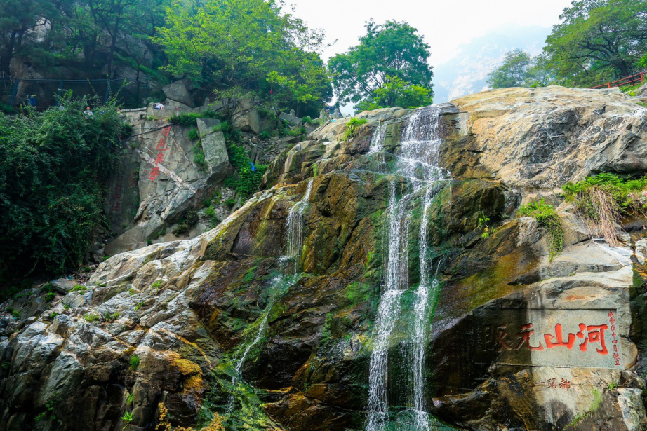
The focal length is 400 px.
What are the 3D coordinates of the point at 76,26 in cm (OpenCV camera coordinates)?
(-1152, -884, 1884)

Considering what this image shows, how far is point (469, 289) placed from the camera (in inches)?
264

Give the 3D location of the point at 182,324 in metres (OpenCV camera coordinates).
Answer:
(-2.93, 2.27, 8.42)

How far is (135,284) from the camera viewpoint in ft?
32.7

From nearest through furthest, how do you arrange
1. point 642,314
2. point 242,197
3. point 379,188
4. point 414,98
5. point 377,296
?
point 642,314 < point 377,296 < point 379,188 < point 242,197 < point 414,98

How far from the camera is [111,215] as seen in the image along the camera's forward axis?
50.9ft

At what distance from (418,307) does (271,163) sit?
911cm

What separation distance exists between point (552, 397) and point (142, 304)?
26.6ft

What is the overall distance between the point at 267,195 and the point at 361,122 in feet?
12.4

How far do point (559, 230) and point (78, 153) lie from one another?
49.2 ft

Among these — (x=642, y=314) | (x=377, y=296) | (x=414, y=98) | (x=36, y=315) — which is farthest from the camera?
(x=414, y=98)

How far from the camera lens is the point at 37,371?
25.7ft

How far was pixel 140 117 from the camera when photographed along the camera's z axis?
694 inches

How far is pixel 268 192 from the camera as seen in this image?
11.3m

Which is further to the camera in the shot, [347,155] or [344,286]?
[347,155]

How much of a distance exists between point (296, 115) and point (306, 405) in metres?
18.8

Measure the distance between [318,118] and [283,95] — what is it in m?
2.36

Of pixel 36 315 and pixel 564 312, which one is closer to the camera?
pixel 564 312

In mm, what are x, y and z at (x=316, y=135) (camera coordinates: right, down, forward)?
(-254, -2847, 14211)

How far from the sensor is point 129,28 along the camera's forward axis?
69.8ft

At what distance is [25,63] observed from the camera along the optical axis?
18.9 metres

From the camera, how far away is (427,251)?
764 cm

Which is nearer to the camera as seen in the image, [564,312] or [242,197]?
[564,312]
